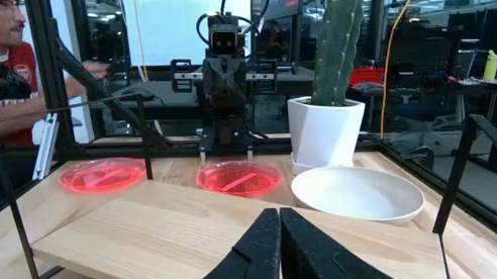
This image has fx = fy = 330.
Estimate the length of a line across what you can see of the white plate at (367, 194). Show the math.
Real size ≈ 19.6 cm
Opposite edges: (291, 182), (423, 204)
Size in the image = √((423 − 291)² + (204 − 182)²) = 134 px
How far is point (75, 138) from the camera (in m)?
0.761
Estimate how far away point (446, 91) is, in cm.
237.7
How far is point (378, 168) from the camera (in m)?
0.683
